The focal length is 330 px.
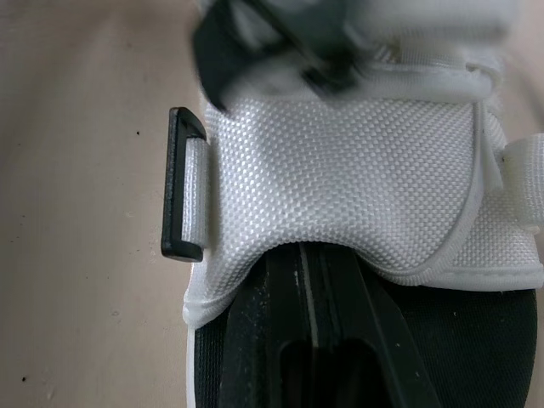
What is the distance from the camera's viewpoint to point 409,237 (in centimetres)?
7.3

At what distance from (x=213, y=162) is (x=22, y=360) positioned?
0.254ft

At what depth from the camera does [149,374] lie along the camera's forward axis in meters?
0.088

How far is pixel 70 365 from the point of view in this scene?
90mm

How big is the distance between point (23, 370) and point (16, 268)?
0.103 feet

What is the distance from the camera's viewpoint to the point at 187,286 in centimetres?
10.1

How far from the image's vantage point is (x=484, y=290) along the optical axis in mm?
92

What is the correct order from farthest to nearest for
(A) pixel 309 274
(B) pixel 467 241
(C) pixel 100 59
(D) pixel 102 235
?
(C) pixel 100 59
(D) pixel 102 235
(B) pixel 467 241
(A) pixel 309 274

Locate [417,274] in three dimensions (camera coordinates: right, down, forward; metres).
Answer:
(0.035, 0.017, 0.080)

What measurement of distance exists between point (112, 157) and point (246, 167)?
7.4cm

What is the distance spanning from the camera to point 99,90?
5.49 inches

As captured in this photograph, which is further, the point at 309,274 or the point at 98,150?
the point at 98,150

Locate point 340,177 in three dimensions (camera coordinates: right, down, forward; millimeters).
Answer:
(14, -6, 71)

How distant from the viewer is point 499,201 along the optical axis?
0.090m

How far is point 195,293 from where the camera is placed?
9.4 cm

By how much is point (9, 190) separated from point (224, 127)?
0.299ft

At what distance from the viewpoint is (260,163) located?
73mm

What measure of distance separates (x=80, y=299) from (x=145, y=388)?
0.034 metres

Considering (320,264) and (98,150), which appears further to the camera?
(98,150)

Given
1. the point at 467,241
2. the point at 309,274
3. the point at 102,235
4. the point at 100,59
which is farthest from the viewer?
the point at 100,59

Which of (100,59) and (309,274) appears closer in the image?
(309,274)

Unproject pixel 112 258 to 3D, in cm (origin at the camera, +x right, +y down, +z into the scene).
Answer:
(-5.1, 1.7, 10.5)

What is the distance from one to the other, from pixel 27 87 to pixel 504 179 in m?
0.182
